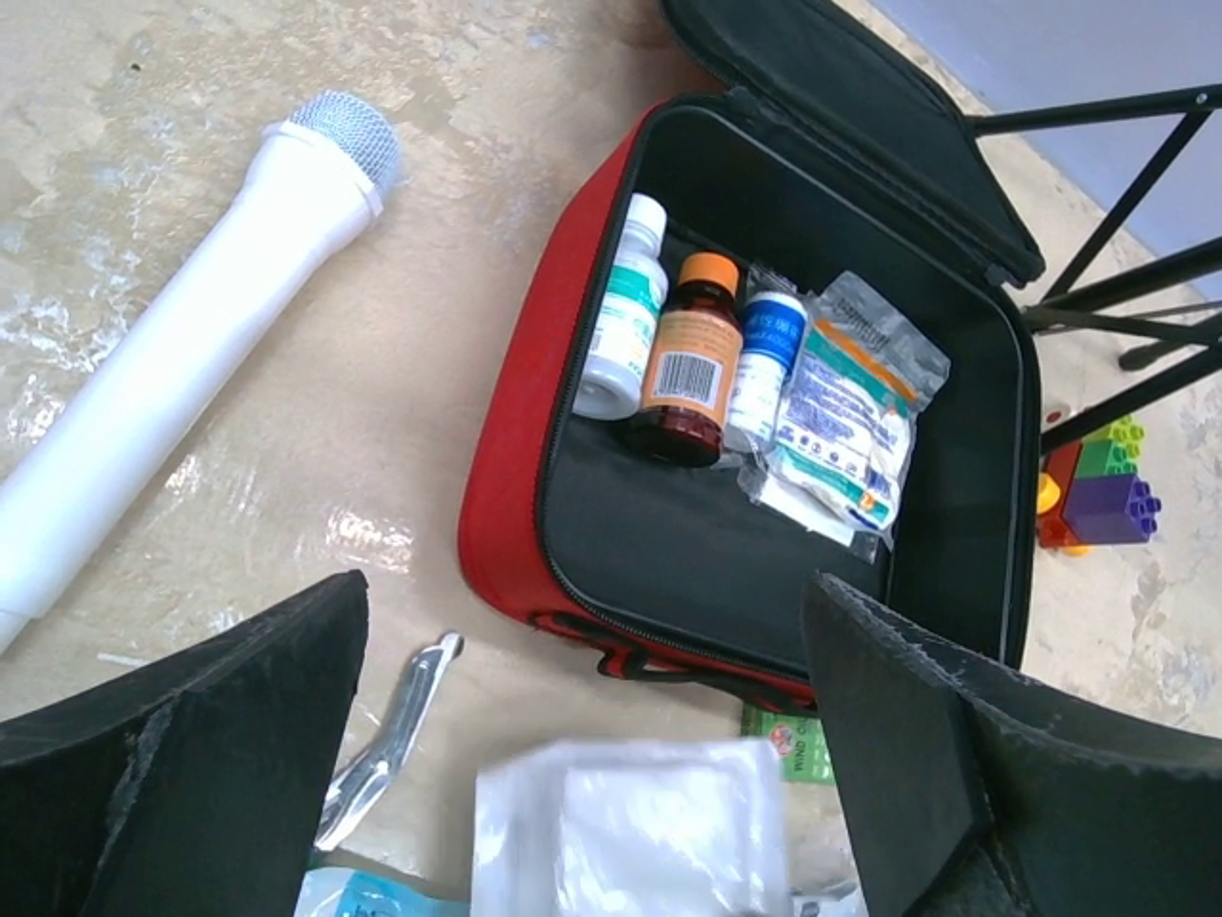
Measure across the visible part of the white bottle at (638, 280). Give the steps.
Real size ≈ 10.3 cm
Opposite edges: (602, 419), (659, 205)
Size in the image = √((659 - 602)² + (419 - 205)²) = 221 px
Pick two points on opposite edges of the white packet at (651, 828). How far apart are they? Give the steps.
Real size ≈ 11.1 cm
Opposite edges: (476, 828), (783, 828)
Size in the image = 783 - 476 = 307 px
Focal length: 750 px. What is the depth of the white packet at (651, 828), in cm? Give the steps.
Depth = focal length × real size / size in the image = 750 × 11.1 / 307 = 27.1 cm
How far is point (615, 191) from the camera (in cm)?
28.3
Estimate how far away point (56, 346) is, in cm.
25.7
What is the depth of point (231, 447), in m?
0.278
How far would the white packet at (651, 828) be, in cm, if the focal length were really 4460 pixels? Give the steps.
Depth = focal length × real size / size in the image = 4460 × 11.1 / 307 = 161.3 cm
